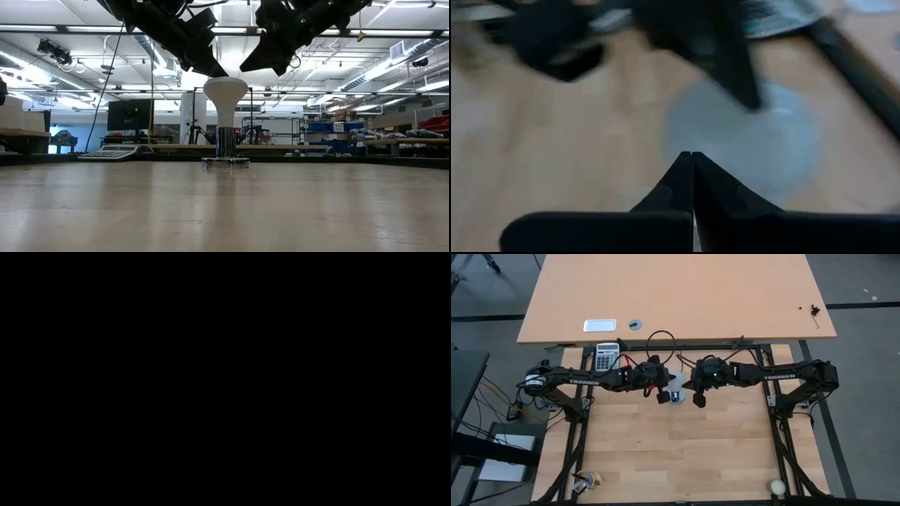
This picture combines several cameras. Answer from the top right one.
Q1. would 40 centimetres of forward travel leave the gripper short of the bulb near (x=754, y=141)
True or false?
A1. False

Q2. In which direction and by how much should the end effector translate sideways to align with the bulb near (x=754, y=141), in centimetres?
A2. 10.6 right

